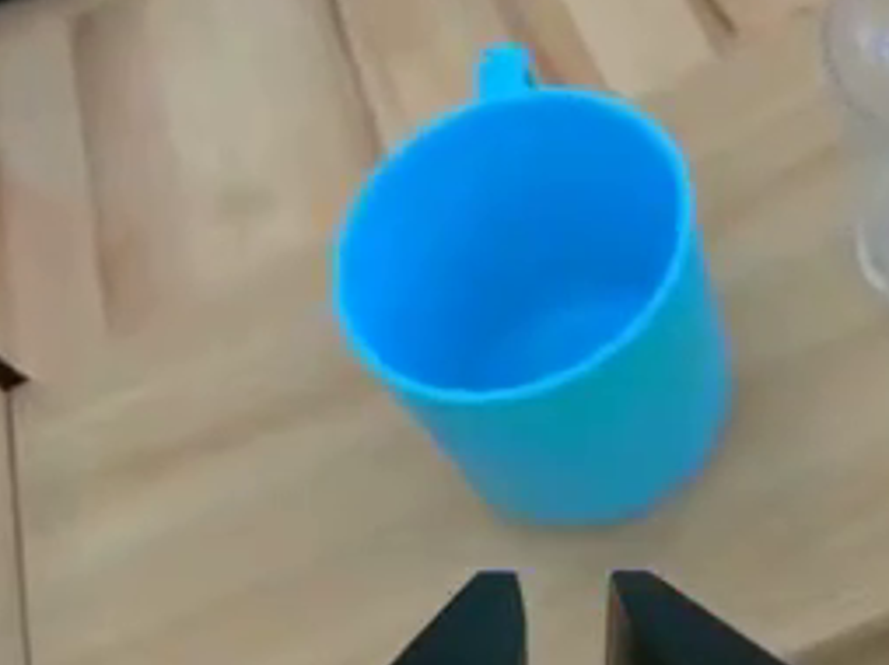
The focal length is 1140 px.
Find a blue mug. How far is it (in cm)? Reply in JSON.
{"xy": [533, 309], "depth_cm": 34.2}
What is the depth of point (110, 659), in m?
0.356
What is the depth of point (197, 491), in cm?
37.5
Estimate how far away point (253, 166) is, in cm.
50.3
